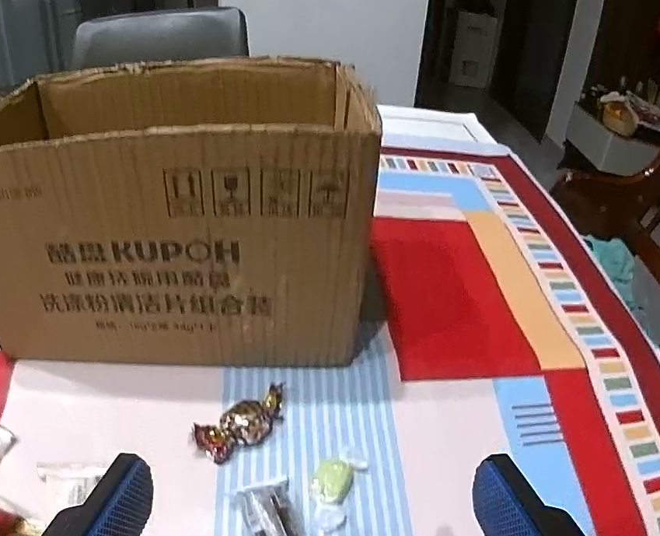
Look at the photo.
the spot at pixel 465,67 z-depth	326.4 centimetres
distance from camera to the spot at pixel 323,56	132.0 centimetres
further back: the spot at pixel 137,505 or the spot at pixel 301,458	the spot at pixel 301,458
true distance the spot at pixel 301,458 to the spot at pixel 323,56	130.2 centimetres
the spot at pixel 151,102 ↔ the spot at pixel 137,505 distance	29.2 centimetres
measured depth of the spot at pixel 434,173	51.7 centimetres
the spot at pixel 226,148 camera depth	19.4 centimetres
